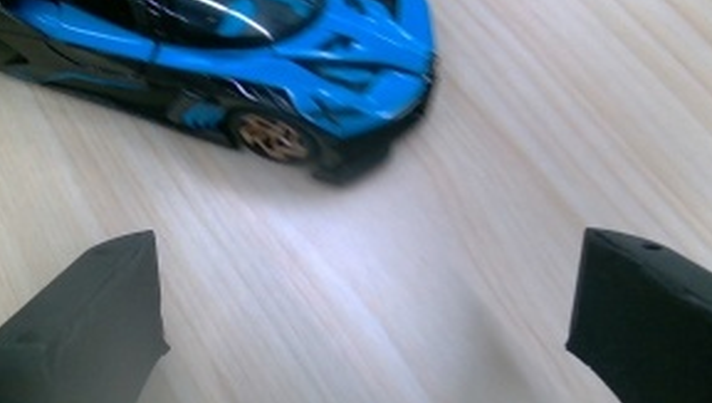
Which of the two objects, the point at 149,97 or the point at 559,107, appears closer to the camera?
the point at 149,97

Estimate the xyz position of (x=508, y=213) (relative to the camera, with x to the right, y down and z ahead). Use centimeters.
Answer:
(3.8, 0.3, 13.9)

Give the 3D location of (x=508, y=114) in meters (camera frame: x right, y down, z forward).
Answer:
(0.042, -0.024, 0.153)

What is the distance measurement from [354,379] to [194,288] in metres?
0.042

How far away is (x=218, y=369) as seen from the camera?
0.113 metres

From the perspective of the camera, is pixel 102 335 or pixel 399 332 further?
pixel 399 332

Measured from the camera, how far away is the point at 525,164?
0.147 metres

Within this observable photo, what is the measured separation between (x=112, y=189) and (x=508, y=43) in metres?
0.119

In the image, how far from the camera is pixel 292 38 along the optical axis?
12.5 centimetres

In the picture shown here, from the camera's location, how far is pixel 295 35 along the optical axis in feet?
0.412

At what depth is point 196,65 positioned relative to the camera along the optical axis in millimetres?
117

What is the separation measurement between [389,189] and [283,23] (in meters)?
0.047

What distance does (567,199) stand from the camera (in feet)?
0.471

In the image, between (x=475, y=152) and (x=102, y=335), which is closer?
(x=102, y=335)

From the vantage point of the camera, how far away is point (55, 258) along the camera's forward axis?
0.387 ft

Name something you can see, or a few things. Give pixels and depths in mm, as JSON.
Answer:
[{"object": "toy car", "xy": [203, 16], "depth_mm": 121}]

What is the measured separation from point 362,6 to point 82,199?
83 mm

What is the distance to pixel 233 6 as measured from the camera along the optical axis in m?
0.124
